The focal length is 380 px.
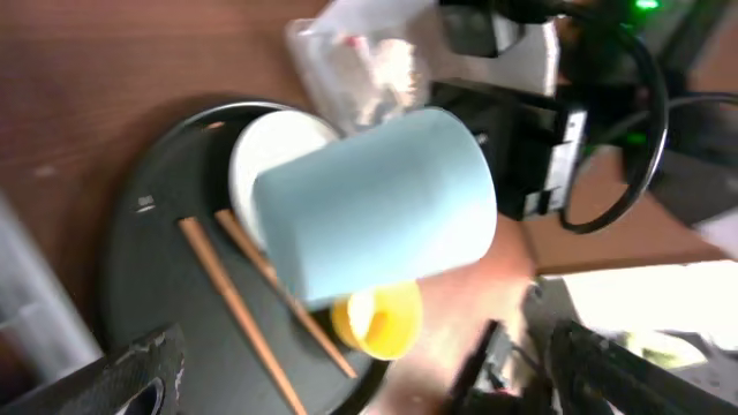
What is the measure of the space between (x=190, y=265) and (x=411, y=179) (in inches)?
10.51

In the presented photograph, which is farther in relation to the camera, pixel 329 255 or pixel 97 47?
pixel 97 47

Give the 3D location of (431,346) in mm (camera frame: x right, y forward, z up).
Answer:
(92, 558, -206)

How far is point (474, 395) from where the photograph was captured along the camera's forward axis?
0.57 meters

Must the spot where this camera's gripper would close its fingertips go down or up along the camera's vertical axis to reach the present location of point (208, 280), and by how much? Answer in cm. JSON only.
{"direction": "down", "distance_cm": 3.1}

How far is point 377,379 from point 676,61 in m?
0.41

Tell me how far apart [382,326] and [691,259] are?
0.76m

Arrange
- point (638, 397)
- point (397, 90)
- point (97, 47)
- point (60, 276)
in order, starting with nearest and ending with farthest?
point (638, 397) → point (60, 276) → point (97, 47) → point (397, 90)

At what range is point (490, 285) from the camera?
74.3 cm

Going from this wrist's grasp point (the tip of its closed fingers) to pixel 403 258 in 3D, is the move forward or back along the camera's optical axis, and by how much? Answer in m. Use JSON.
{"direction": "forward", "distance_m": 0.040}

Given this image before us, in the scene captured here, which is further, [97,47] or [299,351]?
[299,351]

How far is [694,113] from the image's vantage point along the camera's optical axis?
9.15 inches

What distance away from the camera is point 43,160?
0.27m

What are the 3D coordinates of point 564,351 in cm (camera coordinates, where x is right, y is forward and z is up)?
(4.7, 8.9, -3.4)

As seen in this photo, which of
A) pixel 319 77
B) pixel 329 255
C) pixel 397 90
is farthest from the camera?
pixel 397 90

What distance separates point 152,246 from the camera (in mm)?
309

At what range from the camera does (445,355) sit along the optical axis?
0.58 metres

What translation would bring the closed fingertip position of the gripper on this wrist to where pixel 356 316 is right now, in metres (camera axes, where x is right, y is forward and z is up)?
(-0.014, 0.331, -0.089)

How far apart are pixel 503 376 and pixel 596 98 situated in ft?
1.78

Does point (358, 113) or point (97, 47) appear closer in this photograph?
point (97, 47)

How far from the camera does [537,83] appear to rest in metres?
0.21

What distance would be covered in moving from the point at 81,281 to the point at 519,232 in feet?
2.86

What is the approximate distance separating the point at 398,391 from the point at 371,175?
432 mm

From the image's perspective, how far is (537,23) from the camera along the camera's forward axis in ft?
0.63

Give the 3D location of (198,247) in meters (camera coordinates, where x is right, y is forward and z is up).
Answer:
(-0.153, 0.334, -0.035)

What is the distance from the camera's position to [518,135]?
212 mm

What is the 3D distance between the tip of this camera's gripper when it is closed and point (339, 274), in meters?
0.04
